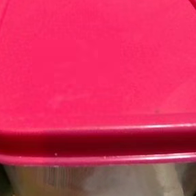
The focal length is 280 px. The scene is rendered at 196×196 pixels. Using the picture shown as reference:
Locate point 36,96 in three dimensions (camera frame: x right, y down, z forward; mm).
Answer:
(-13, 0, 55)

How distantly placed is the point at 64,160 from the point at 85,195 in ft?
0.078

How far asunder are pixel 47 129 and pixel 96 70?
18 millimetres

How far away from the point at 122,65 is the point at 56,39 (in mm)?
17

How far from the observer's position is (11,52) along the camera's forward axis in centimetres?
6.2

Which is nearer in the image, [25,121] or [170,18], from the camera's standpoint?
[25,121]

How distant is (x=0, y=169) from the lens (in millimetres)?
67

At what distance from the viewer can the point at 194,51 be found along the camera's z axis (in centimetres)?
6.5

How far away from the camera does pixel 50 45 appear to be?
64 mm

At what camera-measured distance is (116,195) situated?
0.075 m

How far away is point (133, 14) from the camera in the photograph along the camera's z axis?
7.4 cm

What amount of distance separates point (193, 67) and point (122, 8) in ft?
0.087

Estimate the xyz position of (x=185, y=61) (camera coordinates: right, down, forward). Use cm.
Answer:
(2.0, -0.8, 6.3)

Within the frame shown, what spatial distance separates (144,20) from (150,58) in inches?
0.57

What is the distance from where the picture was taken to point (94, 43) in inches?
2.61

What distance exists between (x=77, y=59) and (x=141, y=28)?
0.020 m

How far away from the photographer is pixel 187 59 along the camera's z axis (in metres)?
0.064

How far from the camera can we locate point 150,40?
6.8 cm

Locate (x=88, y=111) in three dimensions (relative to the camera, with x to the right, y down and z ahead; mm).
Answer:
(-2, 3, 54)
